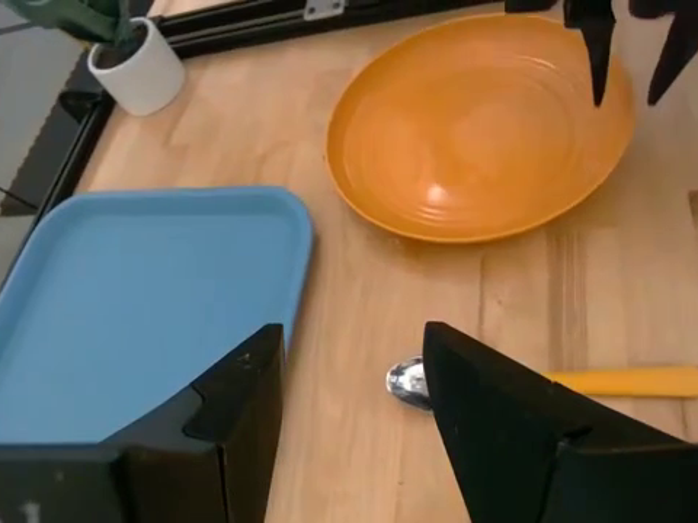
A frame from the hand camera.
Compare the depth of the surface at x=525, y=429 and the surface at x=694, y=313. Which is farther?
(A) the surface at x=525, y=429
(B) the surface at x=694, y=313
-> B
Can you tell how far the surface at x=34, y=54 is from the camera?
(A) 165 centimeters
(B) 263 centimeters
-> B
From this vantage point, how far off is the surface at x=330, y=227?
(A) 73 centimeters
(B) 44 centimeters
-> B
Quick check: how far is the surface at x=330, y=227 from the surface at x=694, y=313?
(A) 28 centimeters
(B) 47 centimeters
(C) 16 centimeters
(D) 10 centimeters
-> A
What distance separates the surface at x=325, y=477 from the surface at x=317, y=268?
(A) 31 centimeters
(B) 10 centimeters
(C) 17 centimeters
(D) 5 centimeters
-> C
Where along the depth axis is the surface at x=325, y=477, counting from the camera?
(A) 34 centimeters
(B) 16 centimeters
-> A
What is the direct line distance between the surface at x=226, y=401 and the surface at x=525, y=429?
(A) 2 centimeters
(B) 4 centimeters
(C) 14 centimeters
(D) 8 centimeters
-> B
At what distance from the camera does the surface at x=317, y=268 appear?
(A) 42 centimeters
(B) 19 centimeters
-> A
